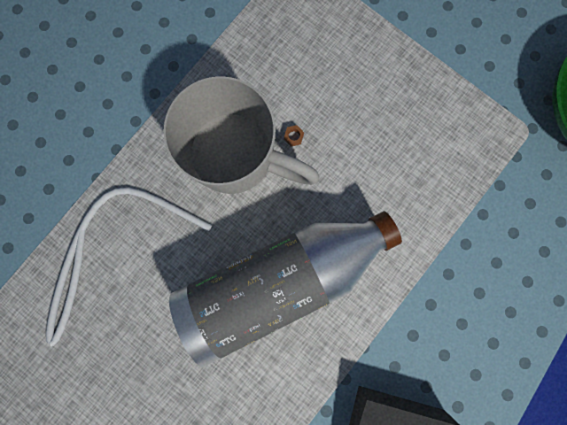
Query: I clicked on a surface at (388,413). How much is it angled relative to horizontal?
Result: ~12°
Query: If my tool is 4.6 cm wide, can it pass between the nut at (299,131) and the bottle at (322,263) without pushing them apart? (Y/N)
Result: Y
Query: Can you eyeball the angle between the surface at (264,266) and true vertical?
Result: ~55°
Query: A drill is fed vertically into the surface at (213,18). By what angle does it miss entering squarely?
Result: ~0°
